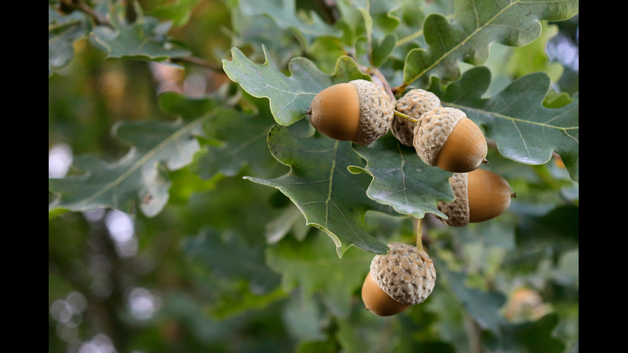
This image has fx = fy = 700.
I'm curious how wide the acorn cap located at (x=404, y=273) is. Measure in centimetres. 1.9 centimetres wide.
How wide is the acorn located at (x=352, y=111), for grasping purposes? Measure in centimetres. Around 1.7 centimetres across.
Which one is farther, camera-wise: the green oak leaf located at (x=131, y=168) or the acorn cap located at (x=404, y=273)? I'd go with the green oak leaf.
Let me know the depth of the acorn located at (x=352, y=111). Measure in centimetres. Approximately 19.5 centimetres.
